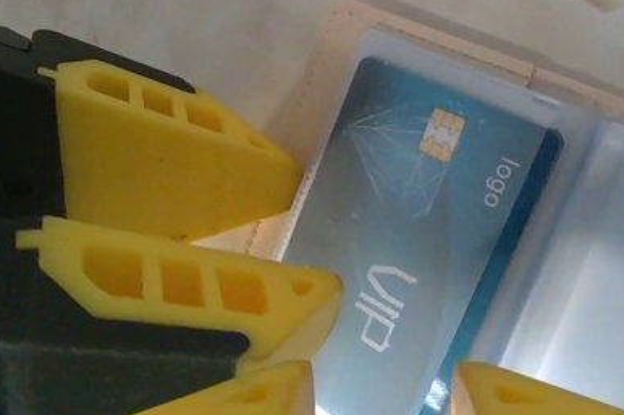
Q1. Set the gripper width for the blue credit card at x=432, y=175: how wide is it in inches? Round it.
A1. 2 in

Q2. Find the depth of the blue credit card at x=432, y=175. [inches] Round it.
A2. 6 in

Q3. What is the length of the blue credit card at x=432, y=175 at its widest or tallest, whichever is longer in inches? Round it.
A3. 3 in

